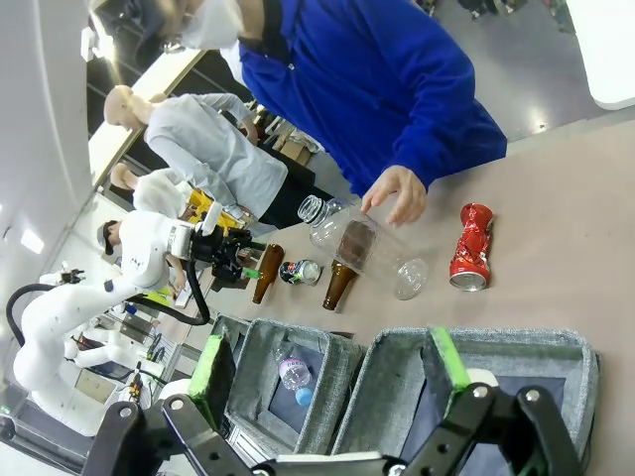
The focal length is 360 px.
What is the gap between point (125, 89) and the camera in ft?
4.114

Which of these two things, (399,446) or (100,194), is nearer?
(399,446)

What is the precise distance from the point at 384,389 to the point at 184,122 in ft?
4.147

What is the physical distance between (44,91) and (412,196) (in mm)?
3461

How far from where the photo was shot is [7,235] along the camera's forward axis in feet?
9.329

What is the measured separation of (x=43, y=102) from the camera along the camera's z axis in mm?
2456

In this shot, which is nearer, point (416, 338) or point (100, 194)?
point (416, 338)

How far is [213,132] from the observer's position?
1381 millimetres

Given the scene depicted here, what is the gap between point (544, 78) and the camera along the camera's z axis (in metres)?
1.720

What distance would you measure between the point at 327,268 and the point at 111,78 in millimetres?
4952

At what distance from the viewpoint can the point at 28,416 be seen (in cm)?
307.6

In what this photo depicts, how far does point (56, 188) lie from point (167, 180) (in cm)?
255.4

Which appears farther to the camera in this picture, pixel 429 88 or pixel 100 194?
pixel 100 194

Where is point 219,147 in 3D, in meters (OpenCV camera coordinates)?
(-0.391, -0.394, 1.365)

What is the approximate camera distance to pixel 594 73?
0.439 meters

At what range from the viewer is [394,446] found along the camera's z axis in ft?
1.387

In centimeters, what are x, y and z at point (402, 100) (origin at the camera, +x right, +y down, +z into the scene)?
(15.9, -27.3, 62.7)

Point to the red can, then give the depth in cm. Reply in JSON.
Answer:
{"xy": [471, 249], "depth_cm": 46.3}
